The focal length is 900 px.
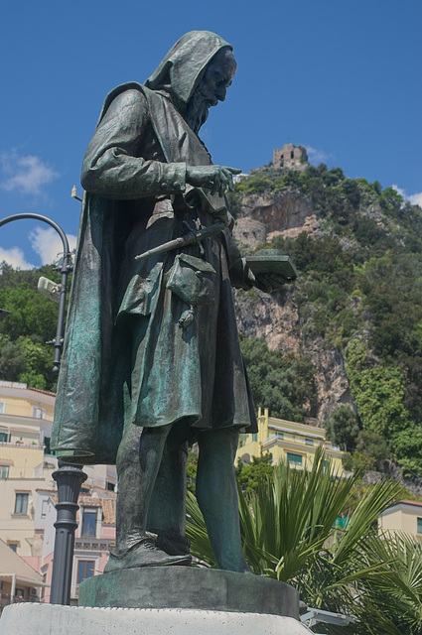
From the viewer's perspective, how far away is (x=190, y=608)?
3223 millimetres

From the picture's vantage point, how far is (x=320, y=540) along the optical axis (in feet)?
29.8

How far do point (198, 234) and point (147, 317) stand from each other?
45 cm

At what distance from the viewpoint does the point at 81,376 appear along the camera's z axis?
3809 mm

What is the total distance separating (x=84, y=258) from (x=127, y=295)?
286mm

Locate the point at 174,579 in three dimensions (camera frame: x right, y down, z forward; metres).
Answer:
(-0.14, 0.97, 3.30)

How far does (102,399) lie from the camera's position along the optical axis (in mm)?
3908

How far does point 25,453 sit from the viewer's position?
174ft

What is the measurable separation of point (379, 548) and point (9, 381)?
6391cm

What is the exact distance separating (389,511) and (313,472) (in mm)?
27942

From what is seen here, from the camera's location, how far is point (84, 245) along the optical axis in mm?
4012

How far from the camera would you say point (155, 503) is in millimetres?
3938

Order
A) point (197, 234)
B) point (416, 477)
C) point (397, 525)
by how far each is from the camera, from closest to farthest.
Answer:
point (197, 234) < point (397, 525) < point (416, 477)

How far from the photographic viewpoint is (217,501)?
3889 millimetres

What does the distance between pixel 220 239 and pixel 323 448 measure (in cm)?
780

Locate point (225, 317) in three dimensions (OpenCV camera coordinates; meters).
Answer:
(0.07, 0.00, 4.13)

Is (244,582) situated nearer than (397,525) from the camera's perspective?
Yes

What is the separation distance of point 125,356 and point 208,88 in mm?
1399

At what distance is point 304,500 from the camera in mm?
9156

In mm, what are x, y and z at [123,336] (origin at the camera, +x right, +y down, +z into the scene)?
(-392, 87, 4016)

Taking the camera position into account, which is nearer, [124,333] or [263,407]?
[124,333]

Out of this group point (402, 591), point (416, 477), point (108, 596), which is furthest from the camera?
point (416, 477)
